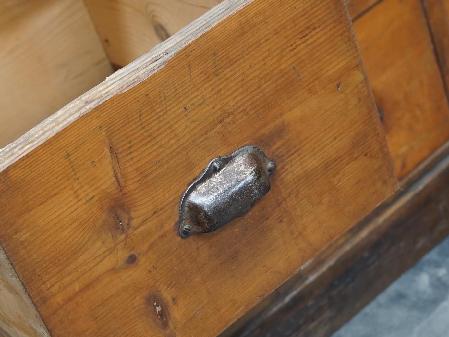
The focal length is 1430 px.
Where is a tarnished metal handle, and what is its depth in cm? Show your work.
Pixel: (224, 190)
Edges: (179, 230), (266, 155)
Apparent size = sqrt((266 - 179)**2 + (230 - 155)**2) = 115 px
Physical size ~ 8.7 cm
Depth = focal length * physical size / apparent size = 1430 * 8.7 / 115 = 108.2 cm
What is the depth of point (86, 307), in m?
1.06
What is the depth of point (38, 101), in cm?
144.4
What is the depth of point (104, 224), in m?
1.05
